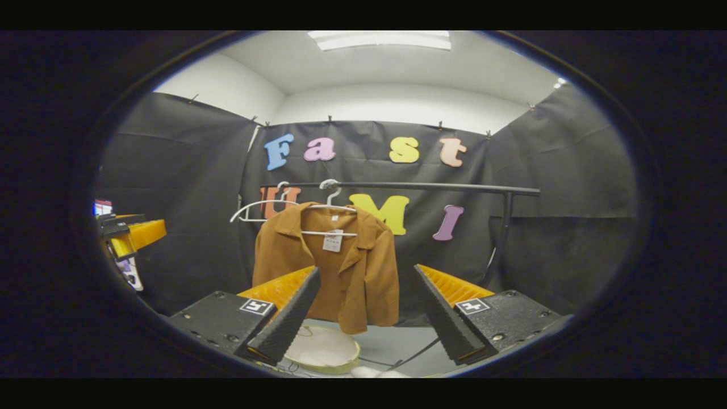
<question>I want to know how far the spot at (458,162) is from the camera.
1: 474 mm
2: 988 mm
3: 227 mm</question>
<answer>2</answer>
<question>Is the spot at (413,244) in excess of 570 mm from the lens?
1: Yes
2: No</question>
<answer>1</answer>
<question>Taking depth into account, what's the distance between the brown collared jacket at (346,266) and the spot at (413,244)?
1: 1185 mm
2: 672 mm
3: 381 mm</question>
<answer>2</answer>
<question>What distance is the brown collared jacket at (346,266) from the camera at?
1: 467 mm
2: 232 mm
3: 940 mm</question>
<answer>1</answer>
<question>what depth is the spot at (381,204) at
1: 544 mm
2: 273 mm
3: 1084 mm
4: 137 mm</question>
<answer>3</answer>
<question>Find the depth of the spot at (363,146).
1: 1060 mm
2: 558 mm</question>
<answer>1</answer>
<question>Which of the spot at (362,152) or the spot at (348,330) is the shorter distance from the camera?
1: the spot at (362,152)
2: the spot at (348,330)</question>
<answer>2</answer>
